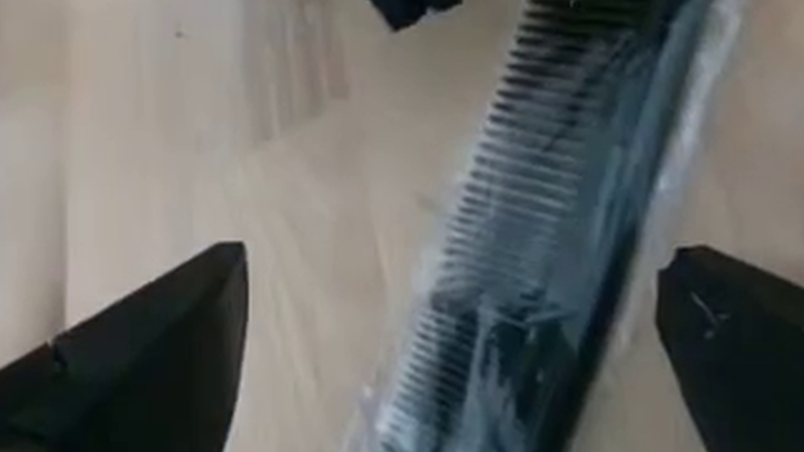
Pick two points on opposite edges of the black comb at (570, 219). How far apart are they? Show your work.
Real size ≈ 2.7 cm
Edge pixels: (465, 180), (637, 244)
Size in the image = √((637 − 465)² + (244 − 180)²) = 184 px
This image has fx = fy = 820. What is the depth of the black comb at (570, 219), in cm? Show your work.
Depth = focal length × real size / size in the image = 820 × 2.7 / 184 = 12.0 cm
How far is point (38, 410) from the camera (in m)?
0.063
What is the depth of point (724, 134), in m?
0.102
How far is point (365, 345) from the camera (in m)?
0.127
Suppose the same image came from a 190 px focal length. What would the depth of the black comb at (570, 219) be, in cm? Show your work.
Depth = focal length × real size / size in the image = 190 × 2.7 / 184 = 2.8 cm
